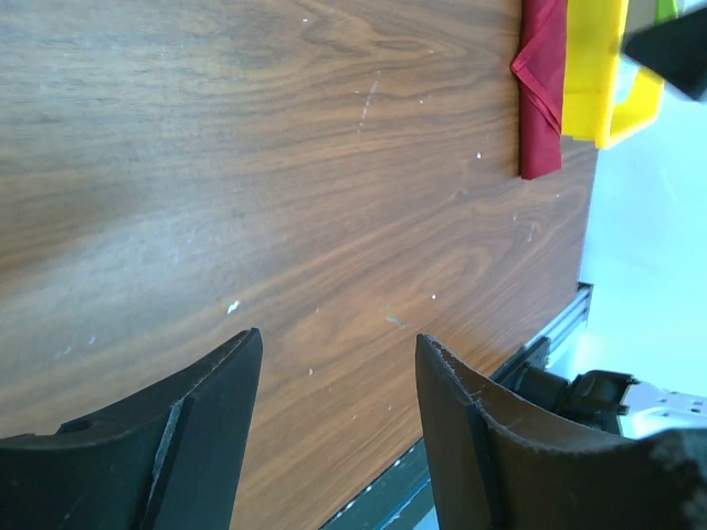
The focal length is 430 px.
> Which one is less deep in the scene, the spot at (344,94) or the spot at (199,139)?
The spot at (199,139).
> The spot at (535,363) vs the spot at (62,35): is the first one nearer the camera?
No.
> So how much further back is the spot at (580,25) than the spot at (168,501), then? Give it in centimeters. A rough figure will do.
About 39 cm.
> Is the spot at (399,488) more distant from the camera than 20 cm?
Yes.
